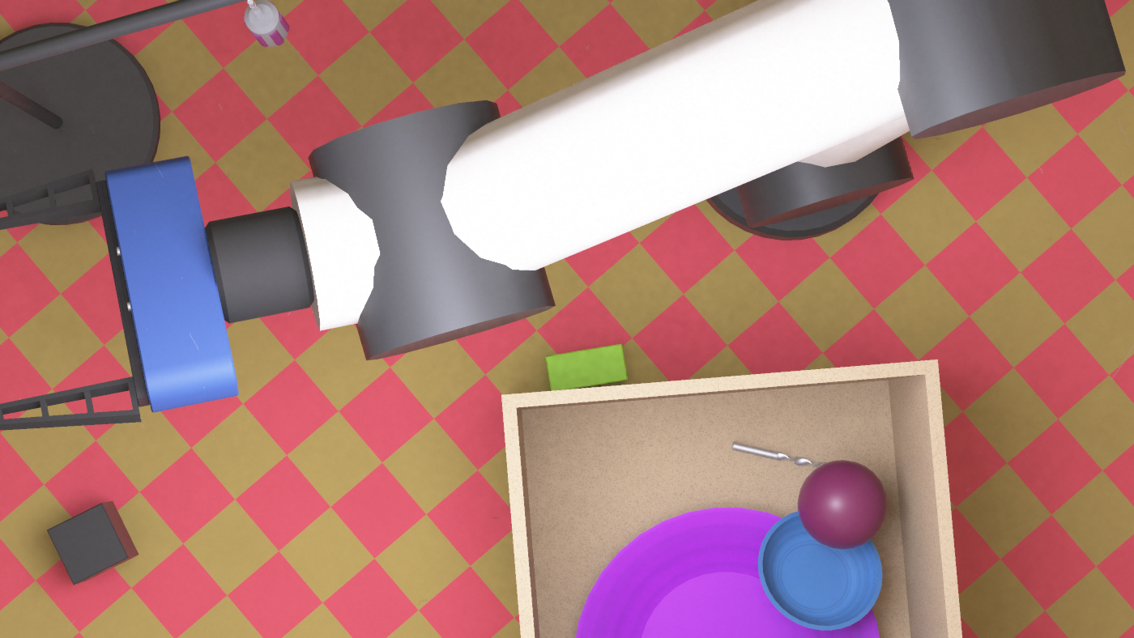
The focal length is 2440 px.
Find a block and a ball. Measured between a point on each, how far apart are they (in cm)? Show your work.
Block: pixel (586, 367), depth ≈ 160.3 cm
Ball: pixel (842, 504), depth ≈ 152.3 cm
Difference in the image plane ≈ 18.0 cm
Depth difference = 160.3 − 152.3 = 8.0 cm
Total distance = √(difference in the image plane² + depth difference²) = √(18.0² + 8.0²) = 19.7 cm
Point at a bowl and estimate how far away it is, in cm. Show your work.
Pixel: (817, 577)
Opposite edges: (759, 552), (876, 598)
Apparent size = √((876 − 759)² + (598 − 552)²) = 126 px
Actual size ≈ 8.1 cm
Distance from the camera = focal length × actual size ÷ apparent size = 2440 × 8.1 ÷ 126 = 156.9 cm
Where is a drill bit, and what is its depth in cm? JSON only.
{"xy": [773, 454], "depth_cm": 160.6}
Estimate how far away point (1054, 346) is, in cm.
161.9
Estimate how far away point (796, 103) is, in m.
1.184
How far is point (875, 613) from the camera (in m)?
1.608
